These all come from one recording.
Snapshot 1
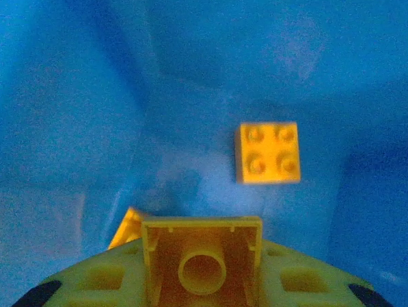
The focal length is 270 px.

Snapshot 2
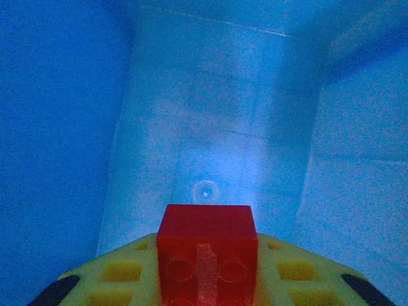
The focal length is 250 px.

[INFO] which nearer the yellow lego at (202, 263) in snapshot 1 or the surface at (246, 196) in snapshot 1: the yellow lego at (202, 263) in snapshot 1
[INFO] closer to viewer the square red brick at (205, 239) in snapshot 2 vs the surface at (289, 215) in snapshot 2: the square red brick at (205, 239) in snapshot 2
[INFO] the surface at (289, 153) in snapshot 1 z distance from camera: 144 mm
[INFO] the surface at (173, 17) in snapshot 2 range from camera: 155 mm
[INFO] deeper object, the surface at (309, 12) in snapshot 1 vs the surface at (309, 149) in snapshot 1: the surface at (309, 149) in snapshot 1
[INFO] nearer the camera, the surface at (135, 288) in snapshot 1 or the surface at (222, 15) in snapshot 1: the surface at (135, 288) in snapshot 1
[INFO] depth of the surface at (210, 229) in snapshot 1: 84 mm
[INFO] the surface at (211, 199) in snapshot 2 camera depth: 161 mm
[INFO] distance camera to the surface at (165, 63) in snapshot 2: 157 mm
